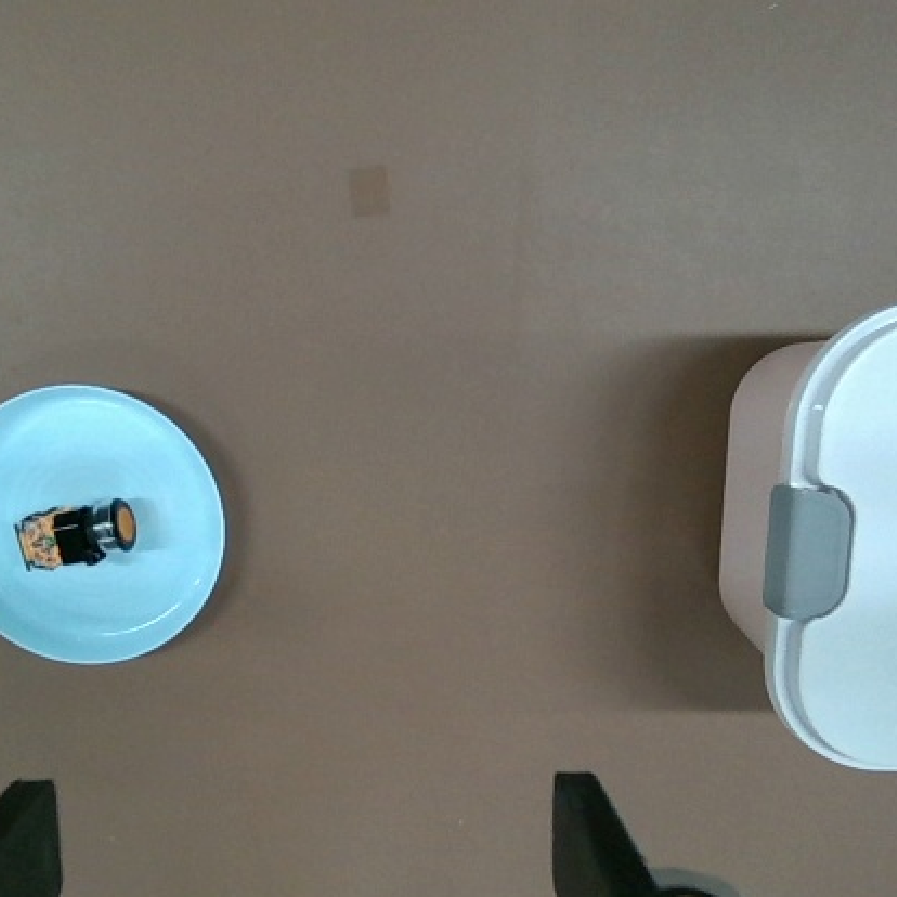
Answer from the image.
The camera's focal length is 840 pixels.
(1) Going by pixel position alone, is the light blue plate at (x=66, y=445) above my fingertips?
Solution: yes
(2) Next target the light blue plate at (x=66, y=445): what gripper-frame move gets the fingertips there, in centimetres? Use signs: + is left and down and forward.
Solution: [18.6, -4.9, 39.0]
